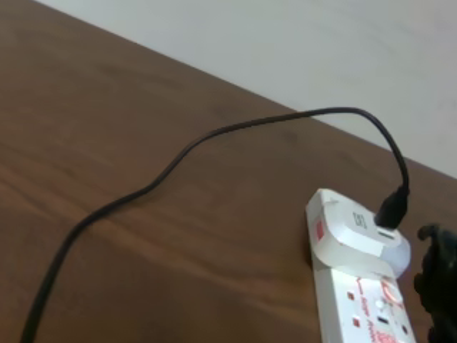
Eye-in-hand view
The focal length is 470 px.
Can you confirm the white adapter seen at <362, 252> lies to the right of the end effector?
Yes
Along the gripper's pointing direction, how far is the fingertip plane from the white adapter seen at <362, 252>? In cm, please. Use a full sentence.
The remaining forward travel before the fingers are even with the white adapter seen at <362, 252> is 18.8 cm.
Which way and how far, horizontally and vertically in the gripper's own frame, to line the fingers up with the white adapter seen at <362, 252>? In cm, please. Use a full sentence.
The in-plane displacement from the gripper axis to the white adapter seen at <362, 252> amounts to 12.9 cm right and 15.5 cm down.
